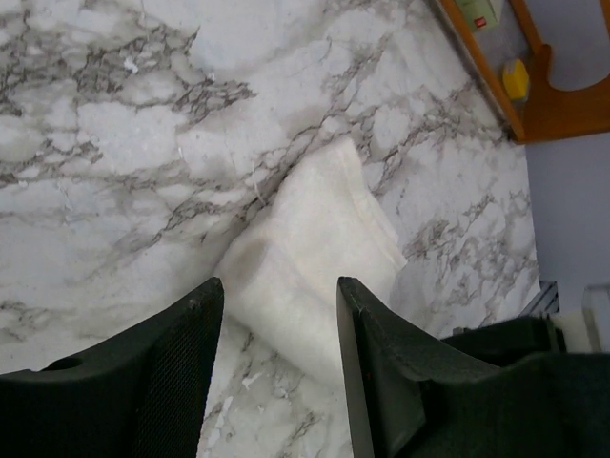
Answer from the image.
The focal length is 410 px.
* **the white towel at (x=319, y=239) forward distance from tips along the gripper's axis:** 123 mm
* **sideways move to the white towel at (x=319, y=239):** right by 24 mm
